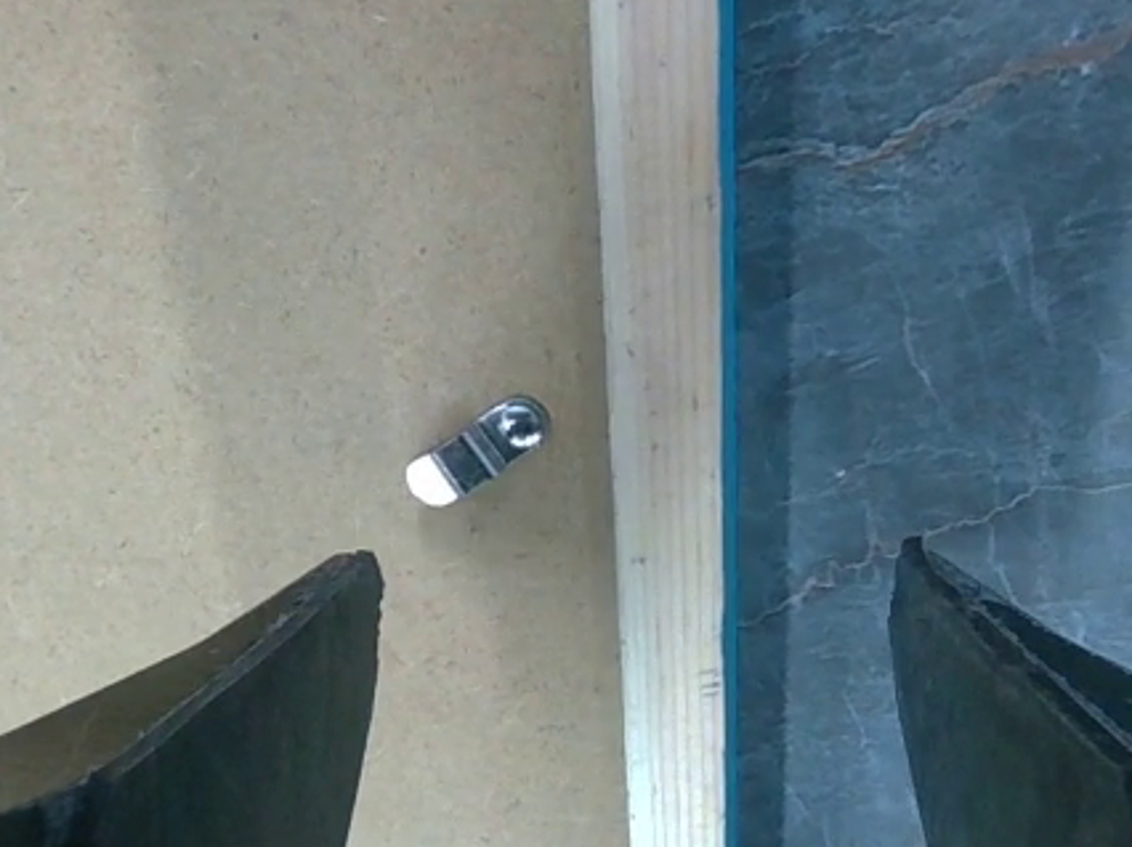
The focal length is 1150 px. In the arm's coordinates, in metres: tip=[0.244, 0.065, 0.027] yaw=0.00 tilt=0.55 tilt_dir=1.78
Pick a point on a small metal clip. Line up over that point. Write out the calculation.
Small metal clip: pixel (506, 431)
Spot straight below the gripper: (637, 562)
Offset right in the image: about -0.020 m
Offset up in the image: about 0.015 m
Image right, in the arm's axes = (cos(yaw), sin(yaw)) = (cos(0.00), sin(0.00)) = (1.000, 0.000)
Image up, in the arm's axes = (-sin(yaw), cos(yaw)) = (0.000, 1.000)
Move = offset right * image right + offset up * image up = -0.020 * (1.000, 0.000) + 0.015 * (0.000, 1.000) = (-0.020, 0.015) m
Target = tip + move = (0.244, 0.065) + (-0.020, 0.015) = (0.224, 0.080) m
Distance to move = sqrt((-0.020)^2 + 0.015^2) = 0.025 m
Lined up already (within 0.02 m)? 0.025 >= 0.02, so no
